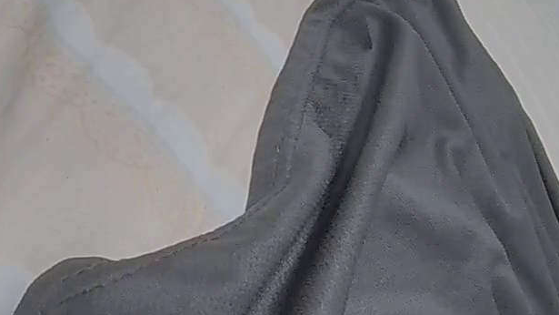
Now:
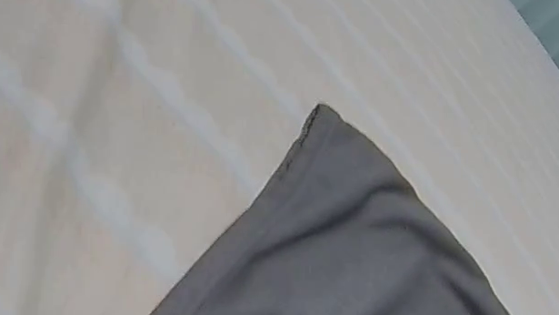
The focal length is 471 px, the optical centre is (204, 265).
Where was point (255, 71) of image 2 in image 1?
out of view
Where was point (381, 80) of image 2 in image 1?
out of view
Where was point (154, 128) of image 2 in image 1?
out of view
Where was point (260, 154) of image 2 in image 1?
out of view
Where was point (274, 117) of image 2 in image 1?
out of view
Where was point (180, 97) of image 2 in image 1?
out of view
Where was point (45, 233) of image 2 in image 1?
out of view
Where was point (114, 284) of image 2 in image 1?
out of view
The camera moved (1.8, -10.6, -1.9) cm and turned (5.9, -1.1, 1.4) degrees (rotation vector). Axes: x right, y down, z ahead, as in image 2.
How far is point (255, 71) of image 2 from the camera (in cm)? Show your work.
In image 1: out of view, so can't triangulate
Depth ≈ 29.1 cm
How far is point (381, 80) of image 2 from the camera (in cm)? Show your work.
In image 1: out of view, so can't triangulate
Depth ≈ 37.4 cm
